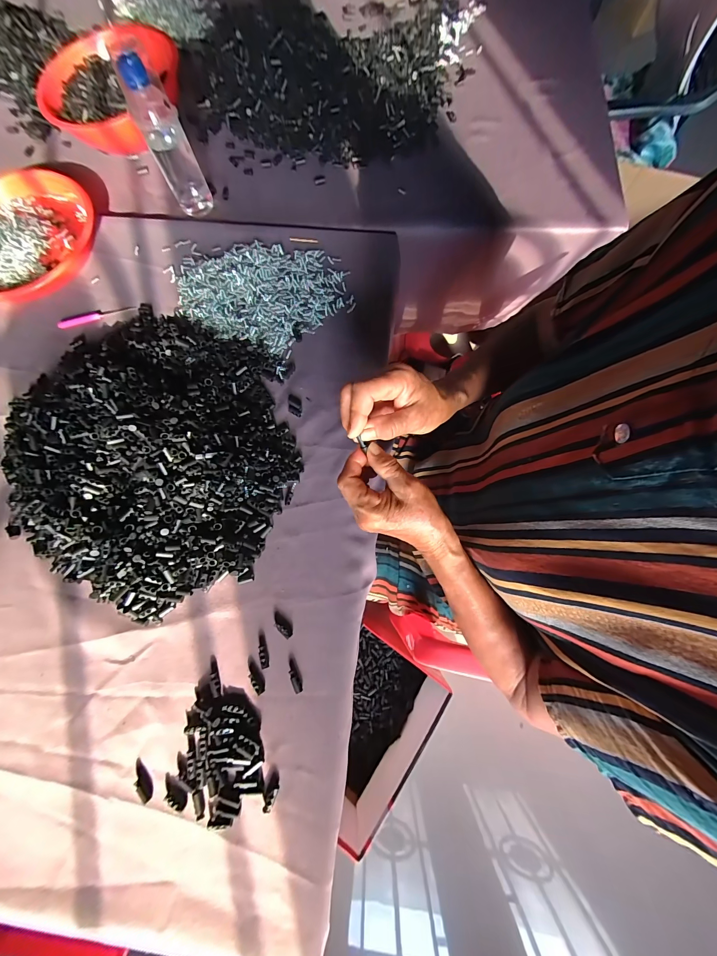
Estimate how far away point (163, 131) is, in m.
0.43
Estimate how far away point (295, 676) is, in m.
0.35
